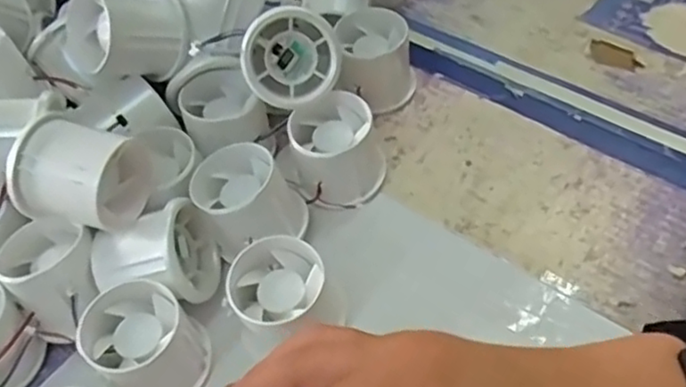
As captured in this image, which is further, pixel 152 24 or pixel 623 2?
pixel 623 2

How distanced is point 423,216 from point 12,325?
238 millimetres

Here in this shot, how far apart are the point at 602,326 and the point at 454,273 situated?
0.270 ft

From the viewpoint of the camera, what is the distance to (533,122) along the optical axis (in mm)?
444

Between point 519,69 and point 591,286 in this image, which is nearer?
point 591,286

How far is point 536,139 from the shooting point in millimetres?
435

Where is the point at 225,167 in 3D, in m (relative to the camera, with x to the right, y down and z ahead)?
(-0.068, -0.015, 0.388)

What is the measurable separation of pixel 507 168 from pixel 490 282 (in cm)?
8.6

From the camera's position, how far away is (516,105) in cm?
45.3

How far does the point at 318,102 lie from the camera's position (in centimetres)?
39.9

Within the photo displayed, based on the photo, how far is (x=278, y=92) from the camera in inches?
15.62

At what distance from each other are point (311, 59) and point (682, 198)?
0.237m

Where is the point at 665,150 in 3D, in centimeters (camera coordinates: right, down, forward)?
(20.4, -2.7, 42.1)

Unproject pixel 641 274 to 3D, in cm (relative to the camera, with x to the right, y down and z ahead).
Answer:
(16.6, 4.5, 36.9)

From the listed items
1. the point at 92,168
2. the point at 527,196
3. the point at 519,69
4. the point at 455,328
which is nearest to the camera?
the point at 92,168

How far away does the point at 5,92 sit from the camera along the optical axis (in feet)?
1.286

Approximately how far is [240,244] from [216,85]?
0.115m

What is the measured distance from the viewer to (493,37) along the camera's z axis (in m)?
0.498

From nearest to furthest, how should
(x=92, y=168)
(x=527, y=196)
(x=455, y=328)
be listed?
1. (x=92, y=168)
2. (x=455, y=328)
3. (x=527, y=196)

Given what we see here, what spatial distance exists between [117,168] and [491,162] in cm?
22.7

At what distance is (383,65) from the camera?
43.7 centimetres

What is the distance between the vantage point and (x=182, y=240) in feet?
1.216

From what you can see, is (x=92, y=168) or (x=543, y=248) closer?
(x=92, y=168)
